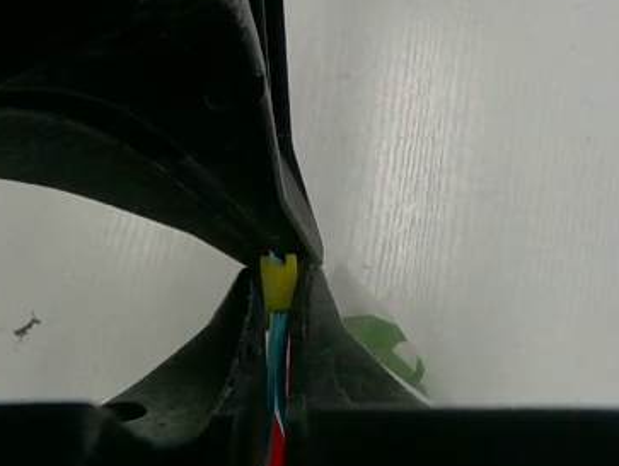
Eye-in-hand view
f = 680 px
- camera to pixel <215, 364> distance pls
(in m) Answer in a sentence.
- The camera is 0.092 m from pixel <215, 364>.
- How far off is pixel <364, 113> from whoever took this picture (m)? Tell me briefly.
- Roughly 0.312 m.
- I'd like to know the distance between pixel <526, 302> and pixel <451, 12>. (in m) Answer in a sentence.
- It's about 0.141 m.
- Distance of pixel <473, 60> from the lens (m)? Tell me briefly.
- About 0.314 m.
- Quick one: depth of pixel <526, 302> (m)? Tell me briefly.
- Somewhere near 0.296 m.
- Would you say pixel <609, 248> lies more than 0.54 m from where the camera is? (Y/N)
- N.
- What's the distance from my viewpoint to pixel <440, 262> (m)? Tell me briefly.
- Close to 0.300 m.
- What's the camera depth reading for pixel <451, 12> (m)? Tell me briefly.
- 0.319 m, roughly.
